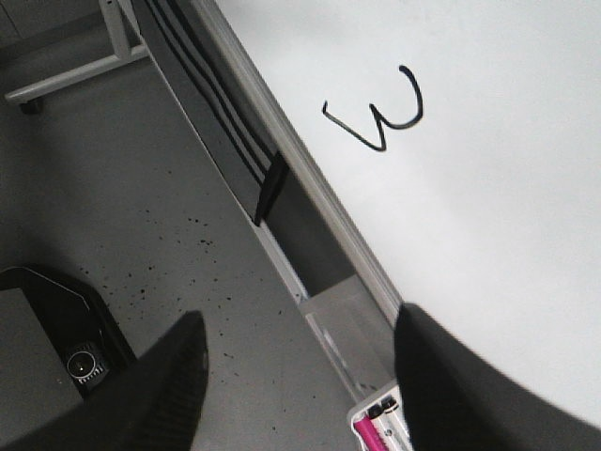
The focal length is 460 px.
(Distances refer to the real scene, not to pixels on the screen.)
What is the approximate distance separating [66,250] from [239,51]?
0.91 metres

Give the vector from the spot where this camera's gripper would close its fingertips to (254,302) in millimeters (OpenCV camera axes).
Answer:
(-124, 178, 1002)

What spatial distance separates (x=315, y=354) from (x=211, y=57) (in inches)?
31.84

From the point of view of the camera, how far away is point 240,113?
0.50 m

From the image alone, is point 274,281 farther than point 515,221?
Yes

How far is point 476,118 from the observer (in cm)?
25.9

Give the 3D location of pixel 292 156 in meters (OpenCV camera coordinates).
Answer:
(-0.009, -0.044, 0.343)

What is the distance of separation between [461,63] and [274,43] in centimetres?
13.7

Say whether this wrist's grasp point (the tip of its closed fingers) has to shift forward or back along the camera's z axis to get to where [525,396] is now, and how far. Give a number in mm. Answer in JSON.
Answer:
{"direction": "back", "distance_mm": 43}

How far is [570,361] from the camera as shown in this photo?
26.0 cm

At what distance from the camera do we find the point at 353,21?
291 millimetres

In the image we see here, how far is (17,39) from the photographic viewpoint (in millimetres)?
1109

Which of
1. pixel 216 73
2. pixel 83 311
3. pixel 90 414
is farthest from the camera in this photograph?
pixel 83 311

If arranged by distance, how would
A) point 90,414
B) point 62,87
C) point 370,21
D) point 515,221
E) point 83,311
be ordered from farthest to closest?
point 62,87 > point 83,311 > point 370,21 > point 515,221 > point 90,414

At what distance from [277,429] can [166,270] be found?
448mm

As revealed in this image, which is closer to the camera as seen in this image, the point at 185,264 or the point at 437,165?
the point at 437,165

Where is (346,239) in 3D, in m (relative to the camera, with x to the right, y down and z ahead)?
(0.030, 0.017, 0.331)

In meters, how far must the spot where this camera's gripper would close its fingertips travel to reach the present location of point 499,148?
0.19

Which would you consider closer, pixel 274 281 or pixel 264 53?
pixel 264 53

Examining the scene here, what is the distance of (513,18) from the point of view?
9.32 inches

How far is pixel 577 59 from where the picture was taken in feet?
0.73

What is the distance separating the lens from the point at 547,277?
0.26 metres

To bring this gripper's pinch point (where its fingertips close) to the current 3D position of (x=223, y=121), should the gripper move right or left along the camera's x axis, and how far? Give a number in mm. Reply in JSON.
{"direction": "left", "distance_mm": 99}

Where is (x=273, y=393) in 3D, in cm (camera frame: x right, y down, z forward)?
(-7.1, 40.9, 106.5)

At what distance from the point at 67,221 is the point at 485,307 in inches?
41.64

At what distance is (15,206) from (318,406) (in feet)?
2.79

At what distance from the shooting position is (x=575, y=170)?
0.774 feet
